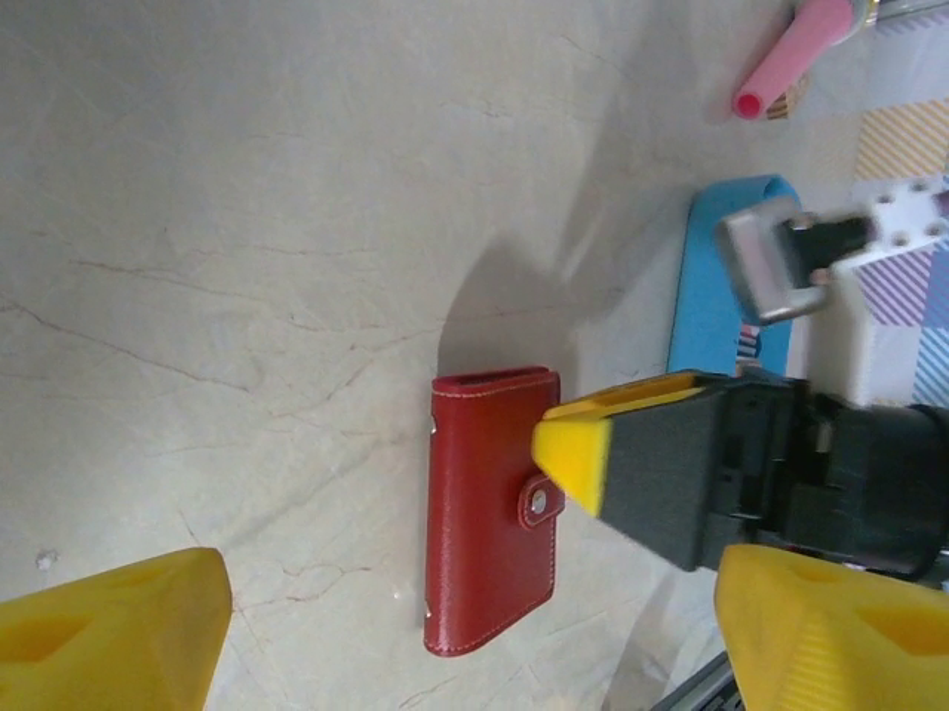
- the red wallet near [496, 507] left-right relation to gripper: Right
- forward gap from the jaw tips along the gripper's pointing direction to the red wallet near [496, 507]: 0.110 m
